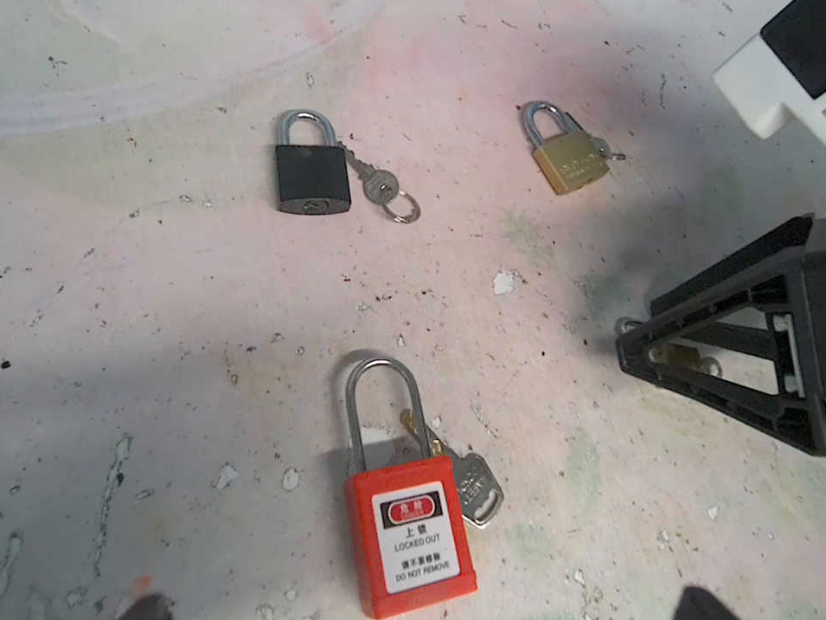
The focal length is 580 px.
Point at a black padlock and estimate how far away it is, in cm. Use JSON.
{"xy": [310, 165], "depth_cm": 26.4}
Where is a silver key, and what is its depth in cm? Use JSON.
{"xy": [380, 180], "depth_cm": 28.1}
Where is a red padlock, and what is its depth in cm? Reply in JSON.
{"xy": [414, 563], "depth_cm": 20.4}
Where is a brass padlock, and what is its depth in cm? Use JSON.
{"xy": [570, 155], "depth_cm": 31.6}
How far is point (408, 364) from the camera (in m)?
0.253
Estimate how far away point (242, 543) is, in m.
0.209
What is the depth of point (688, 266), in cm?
32.4
